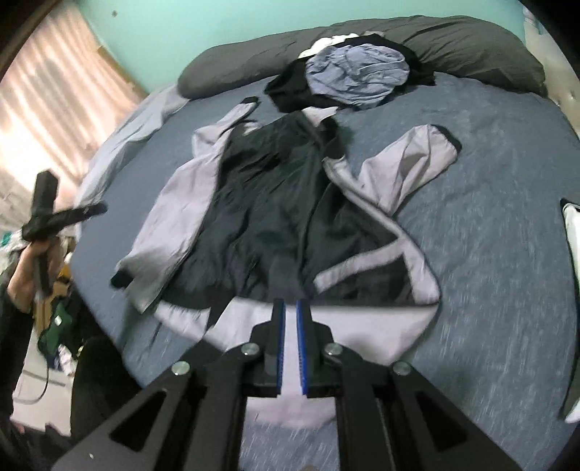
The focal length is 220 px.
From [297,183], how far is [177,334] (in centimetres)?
35.3

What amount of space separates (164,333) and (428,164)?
0.579 meters

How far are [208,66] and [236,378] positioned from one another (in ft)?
4.388

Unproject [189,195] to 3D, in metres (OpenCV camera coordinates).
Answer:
(-0.230, -0.122, 0.485)

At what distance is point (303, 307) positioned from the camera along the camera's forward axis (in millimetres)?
110

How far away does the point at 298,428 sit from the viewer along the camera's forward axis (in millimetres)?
209

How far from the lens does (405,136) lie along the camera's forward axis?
340 mm

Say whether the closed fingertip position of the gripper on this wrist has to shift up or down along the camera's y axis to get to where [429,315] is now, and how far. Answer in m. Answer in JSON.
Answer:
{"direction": "down", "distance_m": 0.041}

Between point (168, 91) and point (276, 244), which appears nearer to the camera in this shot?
point (276, 244)

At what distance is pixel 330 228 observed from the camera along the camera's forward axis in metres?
0.309

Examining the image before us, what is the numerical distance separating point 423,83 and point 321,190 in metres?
0.637

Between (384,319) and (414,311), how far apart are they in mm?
37

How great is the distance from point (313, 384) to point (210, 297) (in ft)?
1.028

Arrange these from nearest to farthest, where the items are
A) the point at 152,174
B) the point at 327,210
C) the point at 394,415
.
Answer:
the point at 394,415
the point at 327,210
the point at 152,174

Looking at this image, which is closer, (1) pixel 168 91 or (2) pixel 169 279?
(2) pixel 169 279

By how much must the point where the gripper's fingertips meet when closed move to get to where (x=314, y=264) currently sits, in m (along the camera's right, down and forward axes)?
(0.037, -0.012, 0.170)

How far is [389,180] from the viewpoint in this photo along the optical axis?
30.8cm

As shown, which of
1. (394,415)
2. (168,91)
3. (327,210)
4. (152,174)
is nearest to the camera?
(394,415)

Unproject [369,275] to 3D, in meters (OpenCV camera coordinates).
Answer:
(0.106, 0.037, 0.267)

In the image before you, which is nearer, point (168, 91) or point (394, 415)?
point (394, 415)

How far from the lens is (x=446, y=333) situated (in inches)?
8.51

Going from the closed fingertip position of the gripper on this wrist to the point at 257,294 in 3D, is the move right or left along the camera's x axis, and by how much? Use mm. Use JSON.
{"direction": "left", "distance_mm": 43}

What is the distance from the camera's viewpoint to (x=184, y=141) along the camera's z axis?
30.33 inches

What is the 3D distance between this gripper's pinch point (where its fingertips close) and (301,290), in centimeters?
15.7

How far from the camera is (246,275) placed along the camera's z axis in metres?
0.333

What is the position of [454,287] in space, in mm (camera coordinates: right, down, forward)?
(229, 56, 236)

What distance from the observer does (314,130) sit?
16.21 inches
